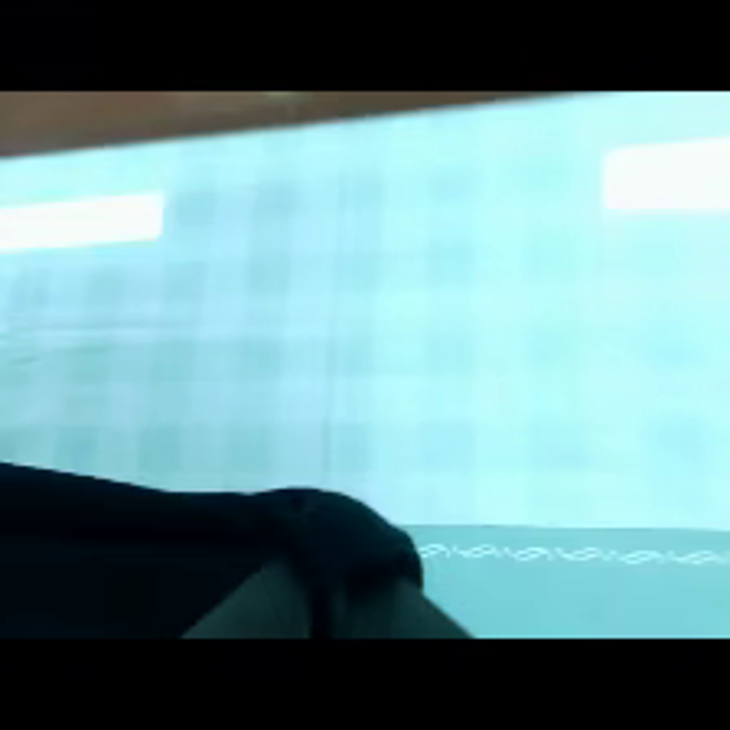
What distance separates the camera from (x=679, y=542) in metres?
0.495

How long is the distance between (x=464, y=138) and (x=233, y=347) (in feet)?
0.874

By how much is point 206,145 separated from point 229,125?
29 millimetres

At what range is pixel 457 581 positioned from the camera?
524 mm

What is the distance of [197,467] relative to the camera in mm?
602

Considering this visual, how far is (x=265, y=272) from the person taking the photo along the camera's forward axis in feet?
2.118

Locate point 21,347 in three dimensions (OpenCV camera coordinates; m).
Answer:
(-0.271, -0.054, 0.684)

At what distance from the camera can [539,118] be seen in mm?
624

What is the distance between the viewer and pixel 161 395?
63.0cm

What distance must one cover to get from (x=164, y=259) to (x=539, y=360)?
0.343 meters

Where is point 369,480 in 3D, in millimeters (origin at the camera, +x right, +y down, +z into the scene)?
(40, 57, 563)

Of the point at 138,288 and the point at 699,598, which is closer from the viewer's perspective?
the point at 699,598

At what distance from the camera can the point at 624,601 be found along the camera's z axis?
0.492m

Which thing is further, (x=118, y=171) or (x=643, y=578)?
(x=118, y=171)

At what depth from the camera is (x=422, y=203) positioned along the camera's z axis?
62.7 cm

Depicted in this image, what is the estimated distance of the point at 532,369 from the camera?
558 millimetres

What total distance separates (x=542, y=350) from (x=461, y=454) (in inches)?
3.95

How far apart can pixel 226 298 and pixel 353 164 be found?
0.165 meters

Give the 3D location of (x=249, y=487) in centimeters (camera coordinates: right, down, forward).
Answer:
(-5.3, 6.4, 58.6)

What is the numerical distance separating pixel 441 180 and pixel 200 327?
24.1 centimetres
